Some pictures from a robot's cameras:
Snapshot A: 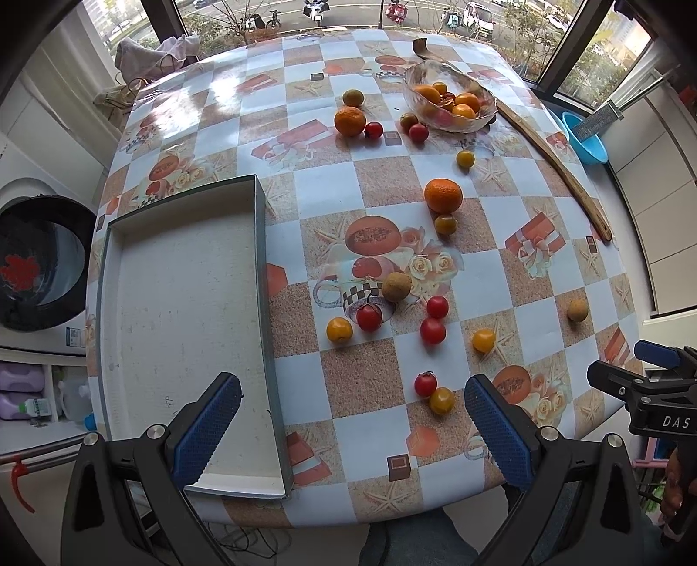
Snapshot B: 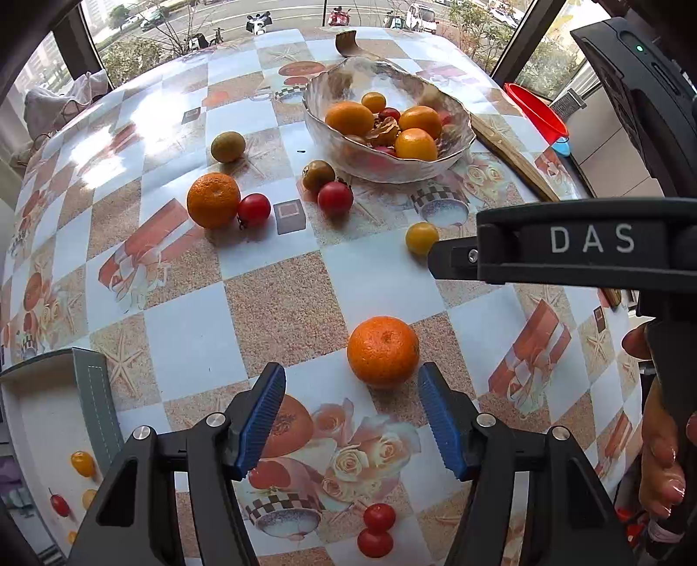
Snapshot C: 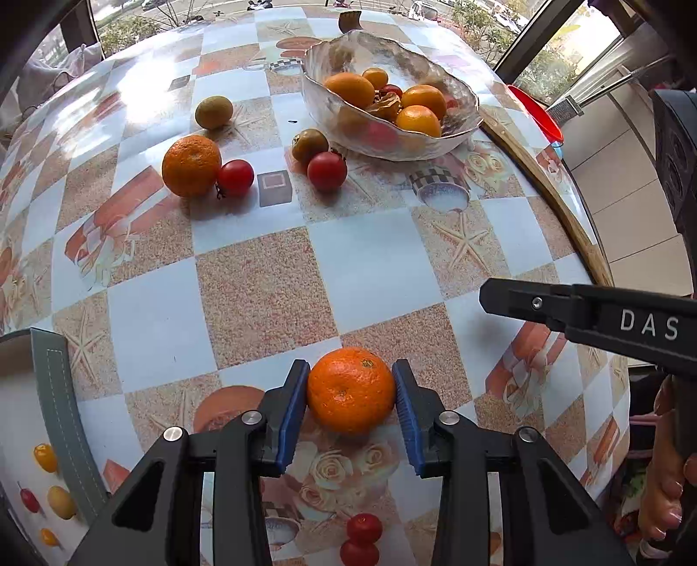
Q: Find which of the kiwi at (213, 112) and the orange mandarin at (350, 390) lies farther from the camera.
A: the kiwi
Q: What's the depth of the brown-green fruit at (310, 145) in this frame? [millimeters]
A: 139 millimetres
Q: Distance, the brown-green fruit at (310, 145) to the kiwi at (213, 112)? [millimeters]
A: 76 millimetres
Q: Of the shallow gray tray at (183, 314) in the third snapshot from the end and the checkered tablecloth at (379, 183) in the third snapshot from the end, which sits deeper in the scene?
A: the checkered tablecloth
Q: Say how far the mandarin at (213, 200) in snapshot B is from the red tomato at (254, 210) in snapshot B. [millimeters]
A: 27 millimetres
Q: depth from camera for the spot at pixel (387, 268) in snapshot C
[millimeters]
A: 150 millimetres
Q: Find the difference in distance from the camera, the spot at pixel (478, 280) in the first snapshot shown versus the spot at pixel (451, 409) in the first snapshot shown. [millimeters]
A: 39 millimetres
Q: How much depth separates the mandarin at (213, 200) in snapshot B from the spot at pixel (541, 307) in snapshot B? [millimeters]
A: 40 millimetres
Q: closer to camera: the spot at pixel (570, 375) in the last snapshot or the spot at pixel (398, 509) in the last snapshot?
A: the spot at pixel (398, 509) in the last snapshot
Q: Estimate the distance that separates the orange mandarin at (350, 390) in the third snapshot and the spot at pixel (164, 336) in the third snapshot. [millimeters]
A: 102 millimetres
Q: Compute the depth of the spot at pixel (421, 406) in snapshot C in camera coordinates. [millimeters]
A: 83 millimetres
